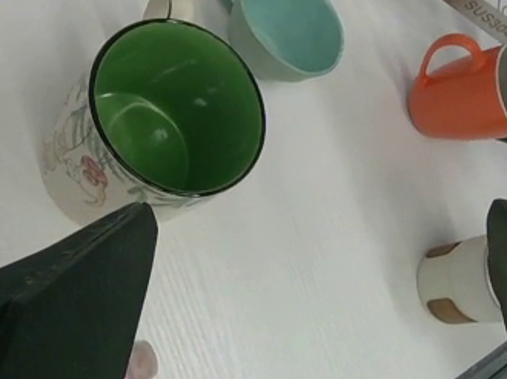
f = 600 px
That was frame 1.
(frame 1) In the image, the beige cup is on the right.
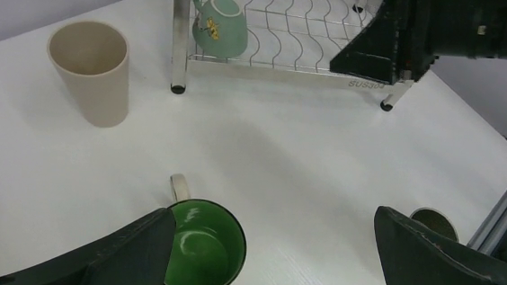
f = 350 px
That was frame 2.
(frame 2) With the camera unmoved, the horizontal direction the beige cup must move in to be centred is right.
